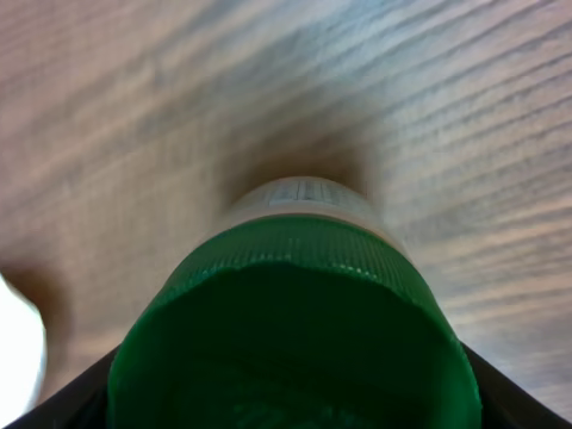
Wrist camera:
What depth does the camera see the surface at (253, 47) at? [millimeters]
151

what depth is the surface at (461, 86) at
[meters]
0.147

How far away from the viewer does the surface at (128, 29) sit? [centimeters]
15.4

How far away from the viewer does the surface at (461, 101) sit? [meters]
0.148

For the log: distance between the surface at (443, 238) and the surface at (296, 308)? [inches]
4.7

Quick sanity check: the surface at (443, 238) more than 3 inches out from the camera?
Yes

